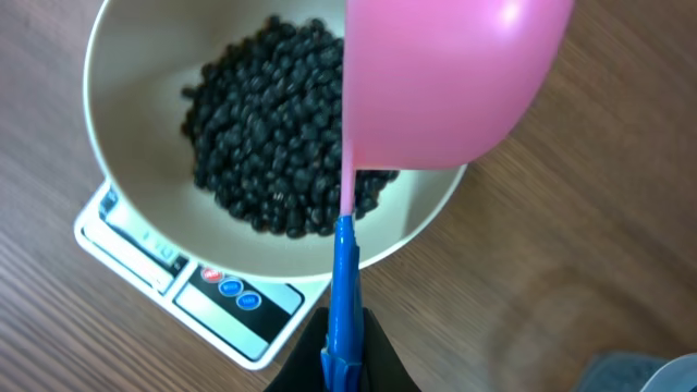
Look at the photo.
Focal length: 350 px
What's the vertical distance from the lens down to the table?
25.1 cm.
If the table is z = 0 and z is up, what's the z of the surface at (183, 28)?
6.7 cm.
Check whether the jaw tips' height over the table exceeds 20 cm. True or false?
False.
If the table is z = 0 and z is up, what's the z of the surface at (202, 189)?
5.1 cm.
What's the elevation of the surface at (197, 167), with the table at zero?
5.1 cm.
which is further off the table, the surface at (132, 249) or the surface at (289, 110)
The surface at (289, 110).
